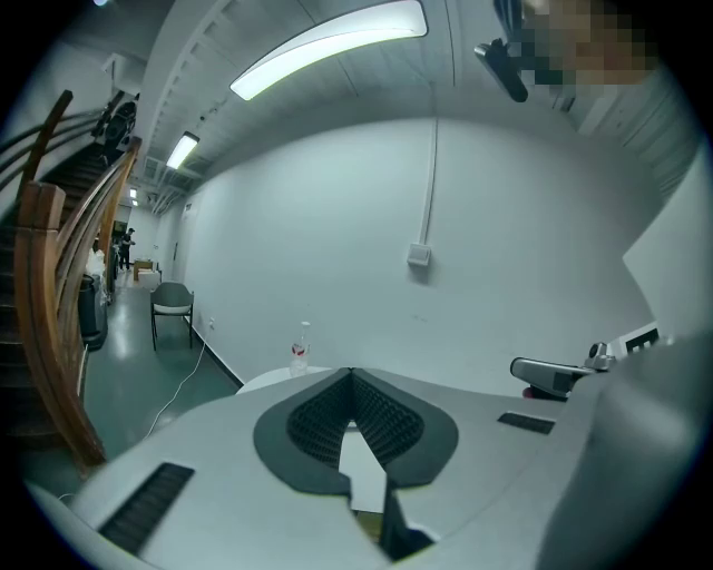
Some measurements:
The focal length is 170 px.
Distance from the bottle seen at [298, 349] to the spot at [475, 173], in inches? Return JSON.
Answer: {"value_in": 42.4}
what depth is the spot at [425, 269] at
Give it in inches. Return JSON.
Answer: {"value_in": 27.2}
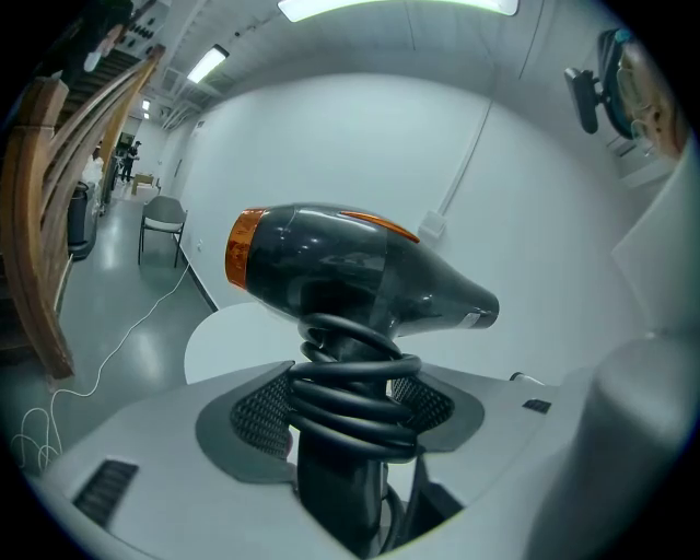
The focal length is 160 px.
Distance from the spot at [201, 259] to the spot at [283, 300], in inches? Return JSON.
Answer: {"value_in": 75.4}
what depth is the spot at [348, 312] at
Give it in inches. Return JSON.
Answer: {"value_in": 3.8}
